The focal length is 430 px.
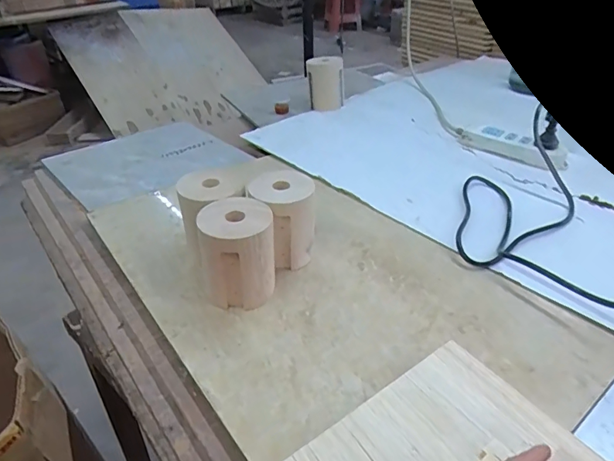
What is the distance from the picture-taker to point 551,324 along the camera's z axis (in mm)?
469

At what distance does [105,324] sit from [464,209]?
495 mm

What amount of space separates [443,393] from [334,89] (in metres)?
0.715

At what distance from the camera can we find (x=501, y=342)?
17.61 inches

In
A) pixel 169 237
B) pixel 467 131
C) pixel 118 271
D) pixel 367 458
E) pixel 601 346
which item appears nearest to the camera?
pixel 367 458

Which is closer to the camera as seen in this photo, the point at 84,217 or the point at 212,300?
the point at 212,300

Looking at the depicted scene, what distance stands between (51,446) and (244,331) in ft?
0.817

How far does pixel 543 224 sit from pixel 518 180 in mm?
120

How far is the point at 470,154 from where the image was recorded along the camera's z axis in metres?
0.760

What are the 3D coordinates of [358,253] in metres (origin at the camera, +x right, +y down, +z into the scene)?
(0.067, 0.029, 0.563)

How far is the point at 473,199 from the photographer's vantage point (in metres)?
0.634

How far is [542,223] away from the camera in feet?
1.951

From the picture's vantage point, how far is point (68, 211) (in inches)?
26.73

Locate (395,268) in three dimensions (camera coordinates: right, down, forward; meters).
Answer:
(0.110, 0.047, 0.536)

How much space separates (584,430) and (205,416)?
33.3 cm

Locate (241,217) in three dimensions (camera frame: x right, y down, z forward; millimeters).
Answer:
(-69, -13, 455)

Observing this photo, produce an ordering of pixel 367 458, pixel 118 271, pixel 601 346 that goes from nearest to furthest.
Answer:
pixel 367 458, pixel 601 346, pixel 118 271

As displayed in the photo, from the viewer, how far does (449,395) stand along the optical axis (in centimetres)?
36.8

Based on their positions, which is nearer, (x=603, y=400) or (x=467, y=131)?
(x=603, y=400)

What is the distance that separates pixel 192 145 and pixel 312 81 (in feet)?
0.966

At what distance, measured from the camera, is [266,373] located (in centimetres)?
41.1

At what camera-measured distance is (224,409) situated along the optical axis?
1.257 feet

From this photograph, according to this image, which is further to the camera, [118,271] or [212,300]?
[118,271]
